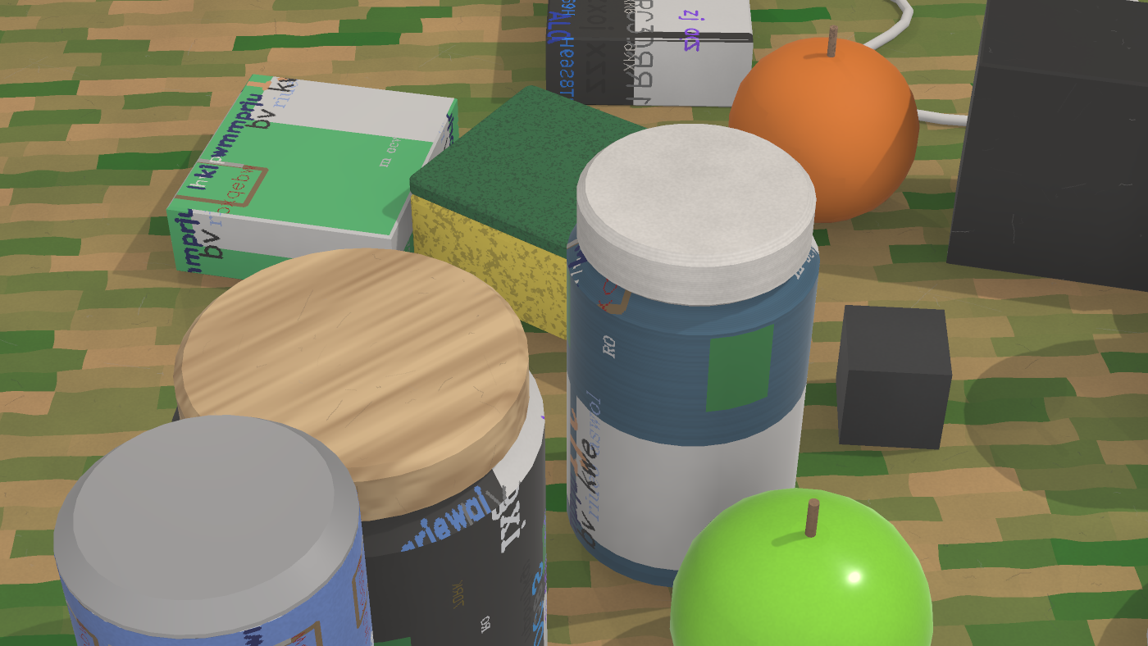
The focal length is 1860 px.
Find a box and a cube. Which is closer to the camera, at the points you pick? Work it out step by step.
Box: pixel (306, 175), depth ≈ 58.5 cm
Cube: pixel (893, 377), depth ≈ 51.1 cm
Depths: 51.1 < 58.5
Closer: cube
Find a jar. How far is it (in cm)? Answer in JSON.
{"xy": [399, 426], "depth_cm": 37.0}
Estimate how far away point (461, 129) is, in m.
0.650
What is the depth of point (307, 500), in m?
0.324
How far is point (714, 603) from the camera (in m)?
0.421
